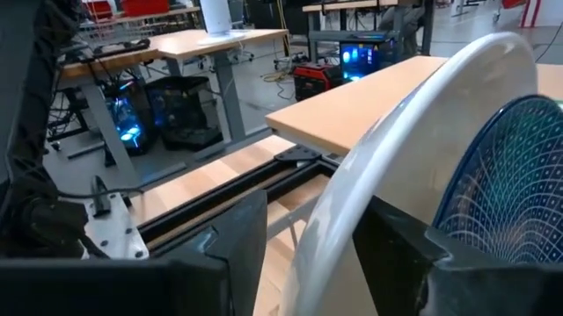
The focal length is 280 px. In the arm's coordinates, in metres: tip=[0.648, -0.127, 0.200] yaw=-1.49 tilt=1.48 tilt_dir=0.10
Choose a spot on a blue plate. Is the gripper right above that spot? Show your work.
Blue plate: at (501, 176)
Spot straight below the gripper: below the image
Gap right in the image ≈ 0.090 m
Gap up in the image ≈ 0.024 m
Image right, in the arm's axes = (cos(yaw), sin(yaw)) = (cos(-1.49), sin(-1.49)) = (0.081, -0.997)
Image up, in the arm's axes = (-sin(yaw), cos(yaw)) = (0.997, 0.081)
Move = gap right * image right + gap up * image up = 0.090 * (0.081, -0.997) + 0.024 * (0.997, 0.081) = (0.031, -0.088) m
Goal = tip + move = (0.648, -0.127) + (0.031, -0.088) = (0.679, -0.215) m
Distance to move = sqrt(0.031^2 + (-0.088)^2) = 0.093 m
Lined up (within 0.02 m)? 0.093 >= 0.02, so no
